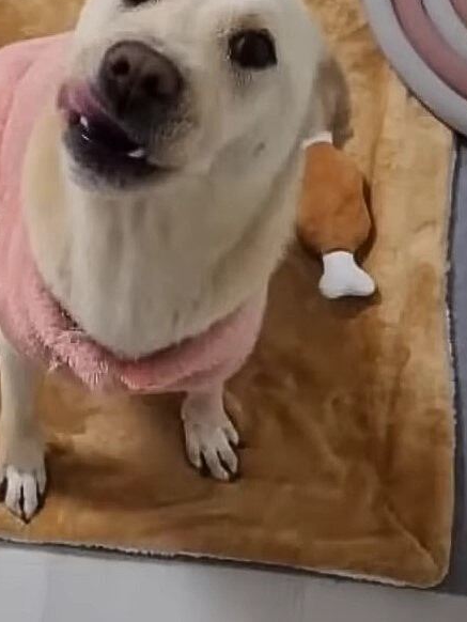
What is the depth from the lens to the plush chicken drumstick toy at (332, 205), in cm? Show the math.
Edges: (330, 131), (338, 299)
Real size parallel to the image plane ≈ 19.2 cm
Size in the image = √((338 − 330)² + (299 − 131)²) = 168 px
Focal length ≈ 1420 px
Depth = focal length × real size ÷ size in the image = 1420 × 19.2 ÷ 168 = 162.3 cm
